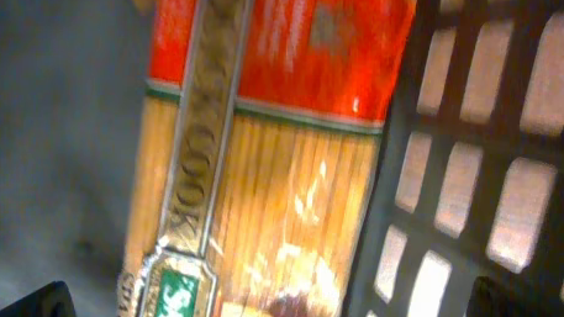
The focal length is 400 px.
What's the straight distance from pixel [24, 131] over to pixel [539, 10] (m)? I'd say 0.171 metres.
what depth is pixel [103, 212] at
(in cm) It's roughly 16.0 centimetres from the lens.
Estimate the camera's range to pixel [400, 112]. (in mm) Roughly 143 millimetres.
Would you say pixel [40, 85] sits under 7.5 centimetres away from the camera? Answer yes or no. no
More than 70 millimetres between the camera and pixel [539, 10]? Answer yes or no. yes
